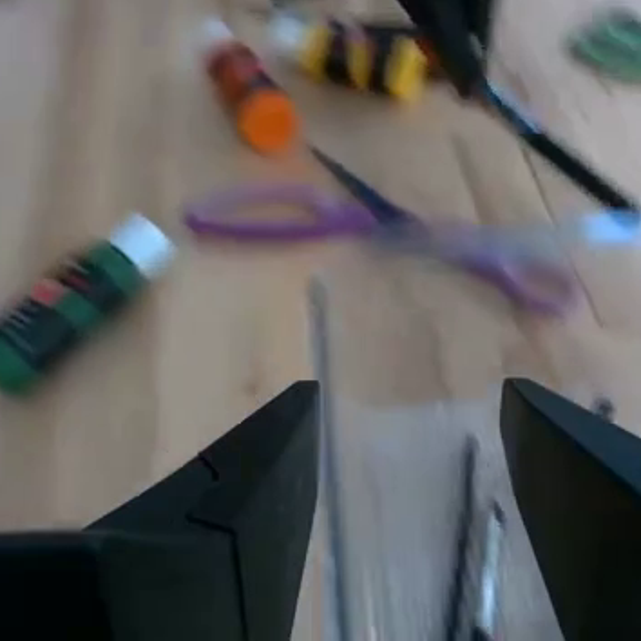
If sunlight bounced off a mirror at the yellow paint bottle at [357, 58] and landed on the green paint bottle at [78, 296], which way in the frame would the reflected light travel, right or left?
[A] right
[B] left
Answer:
B
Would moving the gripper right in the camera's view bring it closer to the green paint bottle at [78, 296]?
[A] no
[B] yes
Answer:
A
